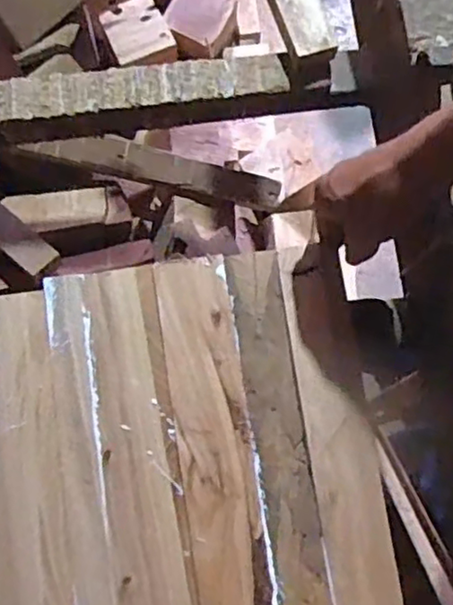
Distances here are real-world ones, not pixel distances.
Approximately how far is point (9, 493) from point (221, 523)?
6.73 inches

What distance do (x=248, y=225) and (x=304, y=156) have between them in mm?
171

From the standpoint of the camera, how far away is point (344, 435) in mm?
528

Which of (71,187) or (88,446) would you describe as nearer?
(88,446)

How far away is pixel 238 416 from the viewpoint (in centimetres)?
53.4

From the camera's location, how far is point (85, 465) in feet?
1.72

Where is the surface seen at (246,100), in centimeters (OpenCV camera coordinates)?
(1.9, -19.4, 63.4)

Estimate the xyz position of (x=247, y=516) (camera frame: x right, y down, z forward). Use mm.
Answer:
(16, 170, 516)

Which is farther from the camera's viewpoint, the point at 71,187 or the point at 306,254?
the point at 71,187

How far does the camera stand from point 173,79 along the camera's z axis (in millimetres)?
619

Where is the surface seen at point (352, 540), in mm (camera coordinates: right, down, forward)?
(100, 188, 512)

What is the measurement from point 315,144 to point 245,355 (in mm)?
812

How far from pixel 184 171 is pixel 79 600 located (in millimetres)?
748

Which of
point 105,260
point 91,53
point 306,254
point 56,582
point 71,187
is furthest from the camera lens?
point 91,53

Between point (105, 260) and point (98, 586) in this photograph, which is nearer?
point (98, 586)

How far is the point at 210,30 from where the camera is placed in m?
1.33

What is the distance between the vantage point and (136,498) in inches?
20.43

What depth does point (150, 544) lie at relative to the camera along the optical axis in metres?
0.51

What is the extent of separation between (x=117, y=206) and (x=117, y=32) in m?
0.39

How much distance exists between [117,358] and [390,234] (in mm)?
247

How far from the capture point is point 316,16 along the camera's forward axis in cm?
61.4

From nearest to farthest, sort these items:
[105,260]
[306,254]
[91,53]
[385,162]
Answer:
[385,162], [306,254], [105,260], [91,53]

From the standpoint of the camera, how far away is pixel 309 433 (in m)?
0.53
